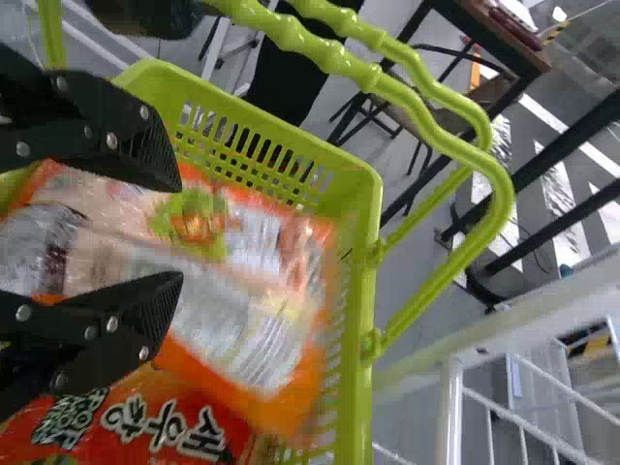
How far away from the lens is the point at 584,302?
16.1cm

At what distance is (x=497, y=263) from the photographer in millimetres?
1966

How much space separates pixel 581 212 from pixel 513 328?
175.6 cm

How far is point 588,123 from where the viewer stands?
142.8 cm

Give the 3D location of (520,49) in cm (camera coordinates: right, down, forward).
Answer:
(47.8, -41.9, 87.5)

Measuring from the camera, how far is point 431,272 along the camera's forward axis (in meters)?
1.806

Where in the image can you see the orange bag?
[233,321]

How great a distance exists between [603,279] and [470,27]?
3.055 ft

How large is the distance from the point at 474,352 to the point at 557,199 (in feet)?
11.356

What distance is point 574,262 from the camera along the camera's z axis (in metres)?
2.569

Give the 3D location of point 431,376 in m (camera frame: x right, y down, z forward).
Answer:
(0.072, 0.090, 0.233)

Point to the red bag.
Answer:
[166,426]

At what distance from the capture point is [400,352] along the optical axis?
5.013 feet

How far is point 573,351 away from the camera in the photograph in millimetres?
1745

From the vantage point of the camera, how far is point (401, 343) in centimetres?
155.1
